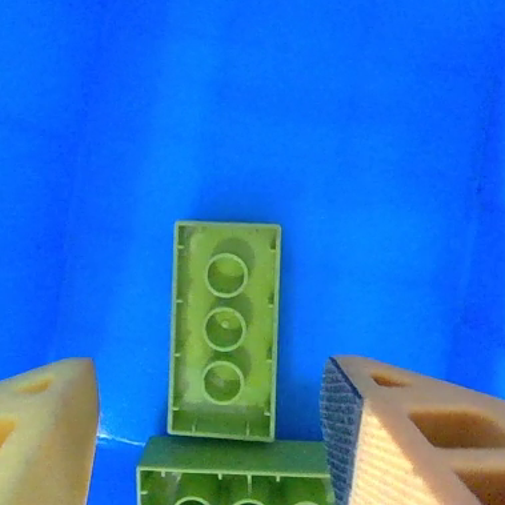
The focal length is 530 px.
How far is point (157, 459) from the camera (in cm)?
15.1
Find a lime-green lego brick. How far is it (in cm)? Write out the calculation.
Position in the image: (227, 263)
Edges: (220, 437), (228, 223)
Span in pixels = √((228 - 220)² + (437 - 223)²) = 214 px
True span ≈ 6.3 cm
Distance from the camera = focal length × true span / span in pixels = 530 × 6.3 / 214 = 15.6 cm
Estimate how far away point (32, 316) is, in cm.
15.7
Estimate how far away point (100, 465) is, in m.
0.170
